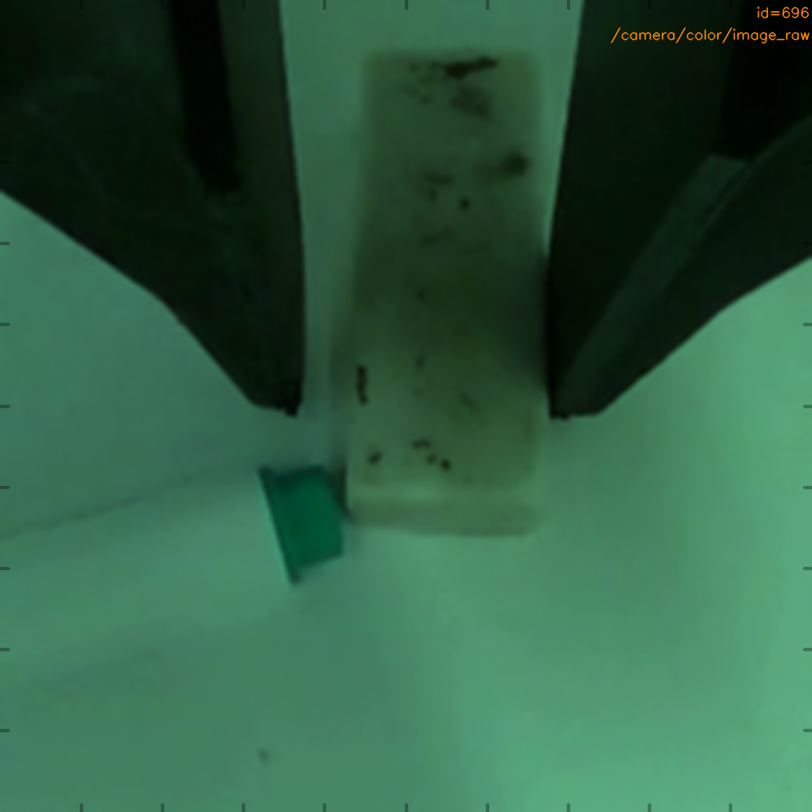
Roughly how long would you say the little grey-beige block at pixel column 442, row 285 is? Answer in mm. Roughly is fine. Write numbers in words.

Fifty-three millimetres.

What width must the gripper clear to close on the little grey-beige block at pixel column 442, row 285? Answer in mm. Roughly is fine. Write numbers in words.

Twenty millimetres.

